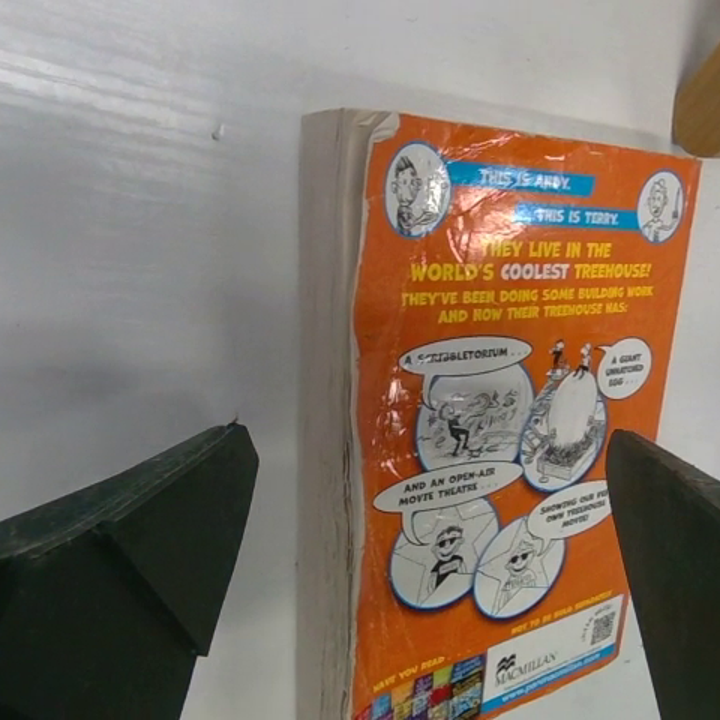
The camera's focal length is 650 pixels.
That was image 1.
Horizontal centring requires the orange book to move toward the left.
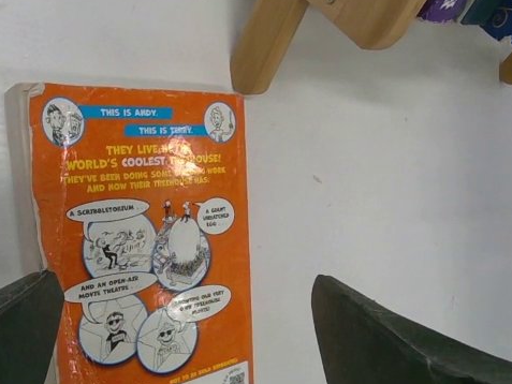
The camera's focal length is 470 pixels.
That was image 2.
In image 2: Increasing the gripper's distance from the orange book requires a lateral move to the right.
